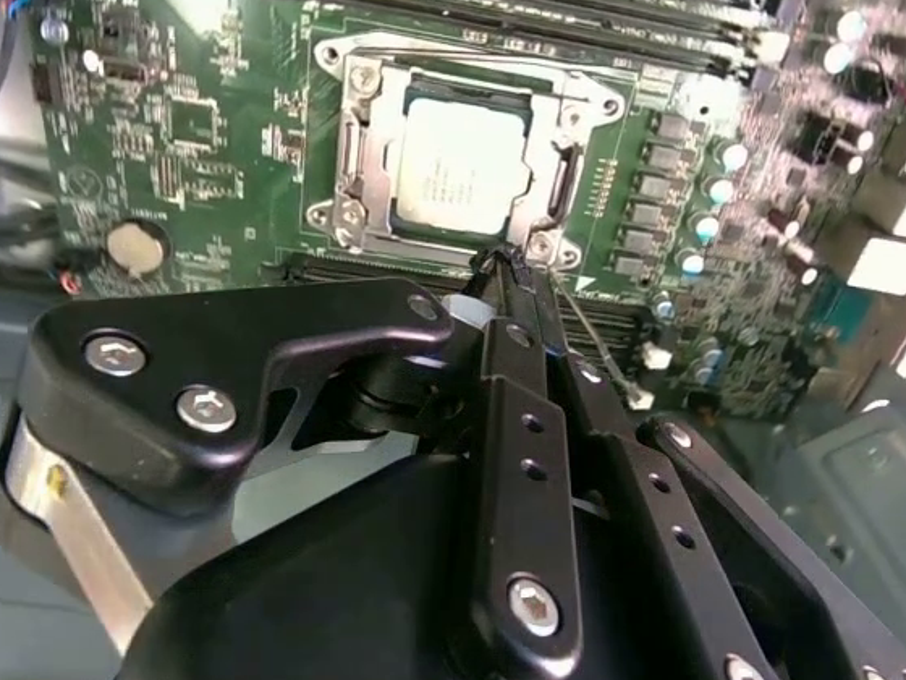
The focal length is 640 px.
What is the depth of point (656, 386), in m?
0.26
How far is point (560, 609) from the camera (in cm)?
6.6
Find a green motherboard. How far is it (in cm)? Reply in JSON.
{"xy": [267, 115], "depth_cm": 21.8}
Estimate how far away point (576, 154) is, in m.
0.22
